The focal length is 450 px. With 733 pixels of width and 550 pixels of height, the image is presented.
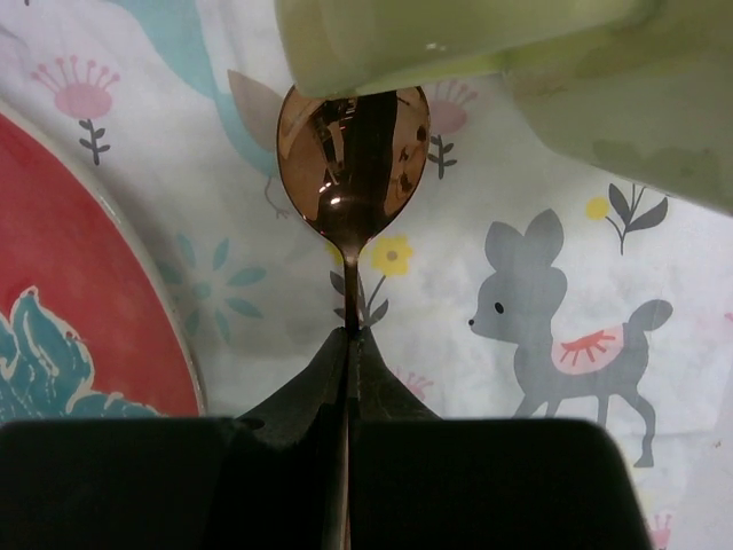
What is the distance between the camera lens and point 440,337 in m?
0.16

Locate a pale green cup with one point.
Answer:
(481, 46)

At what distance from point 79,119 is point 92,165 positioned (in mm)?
13

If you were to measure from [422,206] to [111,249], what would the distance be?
91 mm

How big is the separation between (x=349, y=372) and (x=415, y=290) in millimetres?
55

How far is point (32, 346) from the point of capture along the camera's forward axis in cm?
14.8

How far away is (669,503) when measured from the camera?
7.33 inches

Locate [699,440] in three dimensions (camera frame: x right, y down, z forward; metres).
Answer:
(0.130, 0.064, 0.176)

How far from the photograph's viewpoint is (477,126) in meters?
0.14

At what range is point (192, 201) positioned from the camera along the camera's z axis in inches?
5.55

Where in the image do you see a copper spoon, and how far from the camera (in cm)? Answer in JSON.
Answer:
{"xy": [353, 155], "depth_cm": 12.3}

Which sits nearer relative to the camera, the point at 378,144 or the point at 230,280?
the point at 378,144

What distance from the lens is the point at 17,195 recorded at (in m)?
0.12

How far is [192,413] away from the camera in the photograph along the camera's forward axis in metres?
0.14

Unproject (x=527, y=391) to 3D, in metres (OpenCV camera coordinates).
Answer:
(0.058, 0.042, 0.166)

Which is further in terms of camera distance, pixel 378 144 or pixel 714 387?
pixel 714 387

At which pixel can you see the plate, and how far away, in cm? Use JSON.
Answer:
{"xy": [69, 298], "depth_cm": 13.9}

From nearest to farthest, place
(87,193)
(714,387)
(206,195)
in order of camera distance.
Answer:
(87,193)
(206,195)
(714,387)

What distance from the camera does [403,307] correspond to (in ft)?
0.51

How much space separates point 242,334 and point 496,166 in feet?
0.33
